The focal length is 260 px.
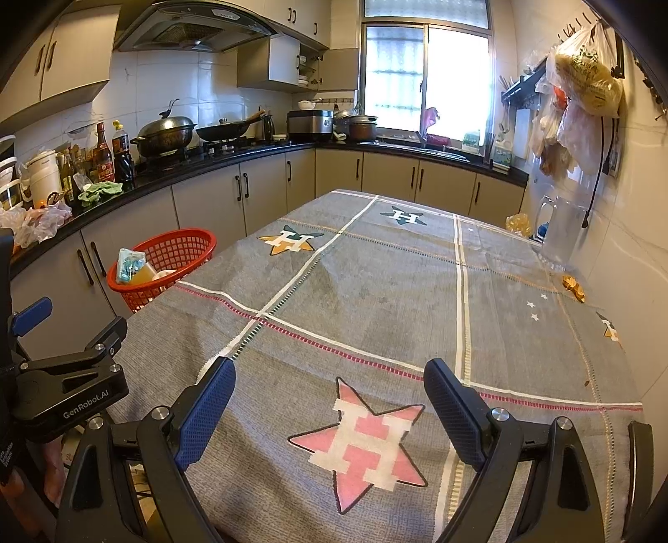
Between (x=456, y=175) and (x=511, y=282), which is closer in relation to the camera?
(x=511, y=282)

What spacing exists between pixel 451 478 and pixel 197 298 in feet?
1.02

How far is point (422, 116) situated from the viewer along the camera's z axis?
1.64m

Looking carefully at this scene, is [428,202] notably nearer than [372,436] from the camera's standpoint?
No

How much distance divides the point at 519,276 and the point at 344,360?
0.35 m

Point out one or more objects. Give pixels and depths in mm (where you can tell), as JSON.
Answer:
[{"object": "pink star", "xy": [361, 443], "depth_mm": 157}, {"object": "small orange scrap", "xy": [573, 286]}, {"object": "clear jug", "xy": [561, 234]}]

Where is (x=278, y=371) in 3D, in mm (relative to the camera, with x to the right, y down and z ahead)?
(-43, 71, 208)

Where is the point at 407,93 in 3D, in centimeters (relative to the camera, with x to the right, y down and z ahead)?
(66.1, -165.0, 163.2)

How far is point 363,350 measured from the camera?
0.759 feet

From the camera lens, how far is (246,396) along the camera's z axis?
7.25 inches

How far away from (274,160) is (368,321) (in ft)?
4.28

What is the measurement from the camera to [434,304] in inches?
11.44

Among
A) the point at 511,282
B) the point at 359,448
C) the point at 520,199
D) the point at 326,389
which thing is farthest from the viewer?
the point at 520,199

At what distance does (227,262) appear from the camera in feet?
1.11

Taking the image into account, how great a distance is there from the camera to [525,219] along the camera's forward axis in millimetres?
831

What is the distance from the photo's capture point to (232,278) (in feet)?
1.01

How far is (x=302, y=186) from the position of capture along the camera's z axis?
1624mm

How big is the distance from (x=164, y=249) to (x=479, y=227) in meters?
0.70
